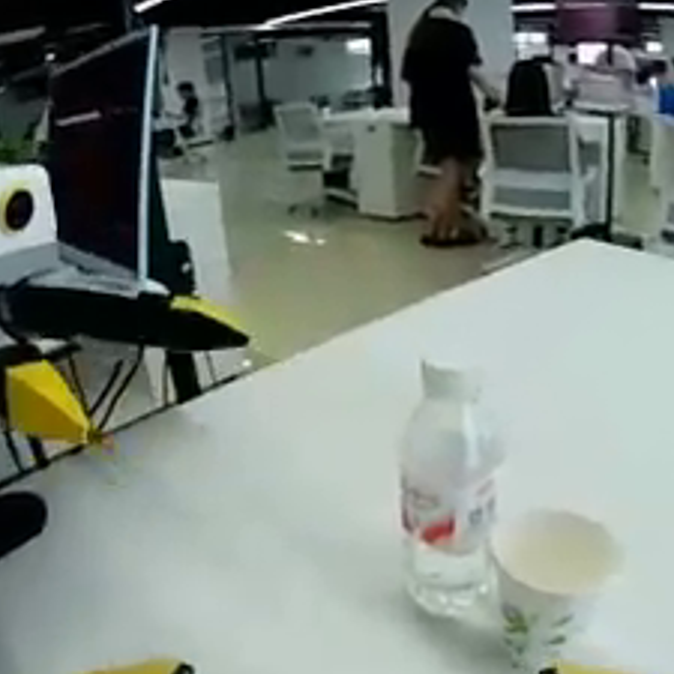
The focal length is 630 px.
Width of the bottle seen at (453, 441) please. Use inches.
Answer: 2.1 inches
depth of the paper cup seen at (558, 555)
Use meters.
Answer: 0.332 meters
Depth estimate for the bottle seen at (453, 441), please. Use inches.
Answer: 13.5 inches
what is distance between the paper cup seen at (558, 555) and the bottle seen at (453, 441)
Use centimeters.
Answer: 8.8 centimeters
